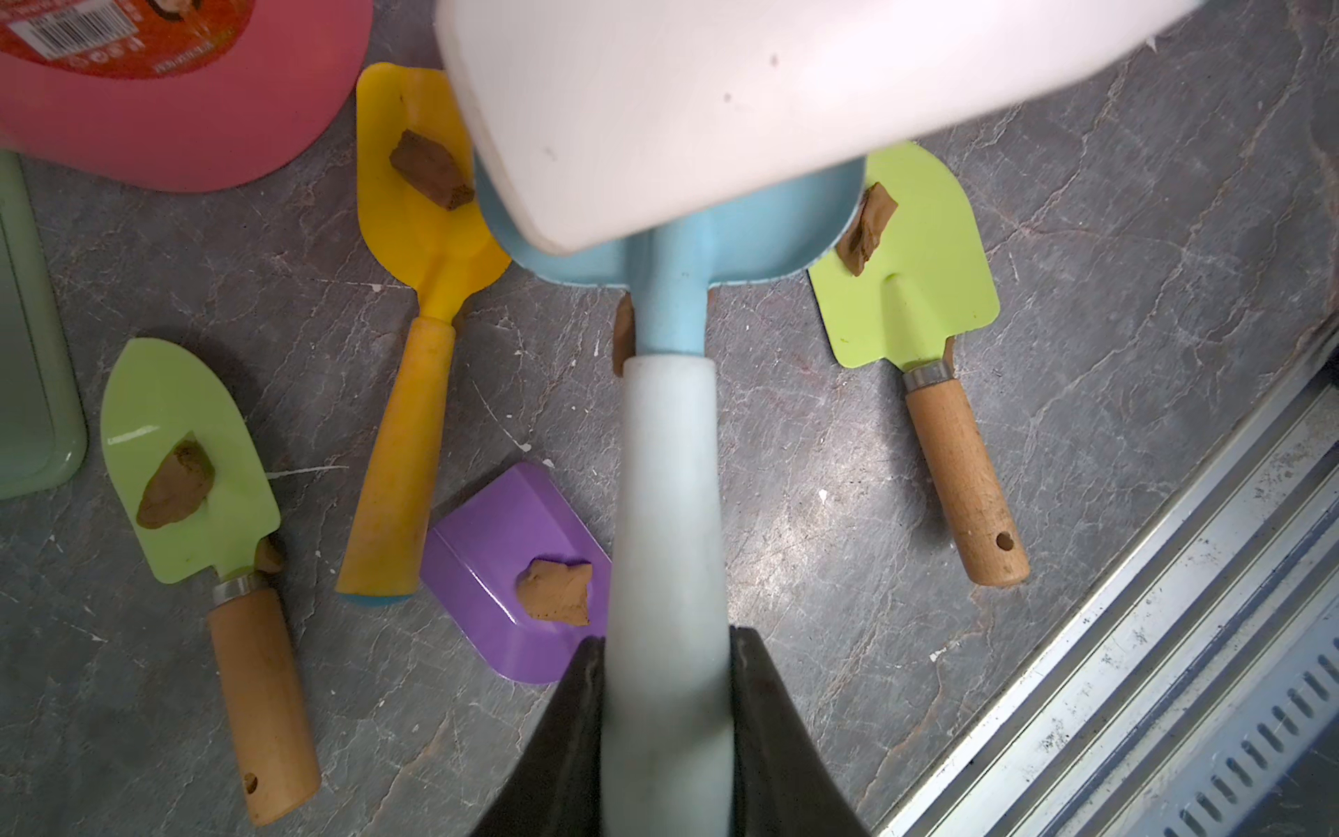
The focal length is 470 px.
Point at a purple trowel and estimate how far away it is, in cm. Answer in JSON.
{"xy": [513, 524], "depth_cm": 20.5}
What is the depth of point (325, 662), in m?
0.212
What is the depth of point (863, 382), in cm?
21.8
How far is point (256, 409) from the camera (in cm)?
20.9
